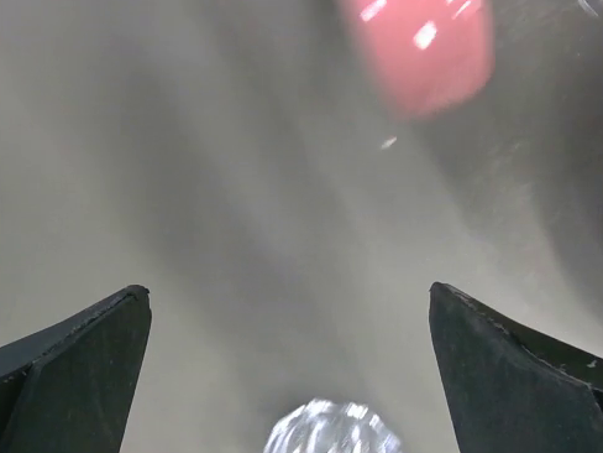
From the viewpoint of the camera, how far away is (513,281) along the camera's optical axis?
0.20 meters

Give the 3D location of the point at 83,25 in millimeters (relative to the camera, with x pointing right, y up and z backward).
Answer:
(-87, 80, -190)

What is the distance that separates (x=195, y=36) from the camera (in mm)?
185

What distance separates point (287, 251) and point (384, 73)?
8.3cm

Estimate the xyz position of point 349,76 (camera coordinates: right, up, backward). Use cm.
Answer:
(1.8, 5.6, -18.3)

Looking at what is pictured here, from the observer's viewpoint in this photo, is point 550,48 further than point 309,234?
No

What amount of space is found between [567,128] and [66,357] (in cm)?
17.8

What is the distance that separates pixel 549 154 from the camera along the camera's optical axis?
183 millimetres

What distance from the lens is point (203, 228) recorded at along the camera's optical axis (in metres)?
0.21

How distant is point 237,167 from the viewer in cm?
20.2

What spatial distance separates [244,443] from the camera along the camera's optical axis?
255 millimetres

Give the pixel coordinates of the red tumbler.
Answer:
(414, 11)

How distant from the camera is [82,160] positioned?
21.1 cm

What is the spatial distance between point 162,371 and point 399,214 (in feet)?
0.48

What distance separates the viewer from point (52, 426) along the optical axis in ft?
0.29

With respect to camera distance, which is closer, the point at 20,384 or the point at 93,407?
the point at 20,384

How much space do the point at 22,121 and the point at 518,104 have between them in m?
0.20
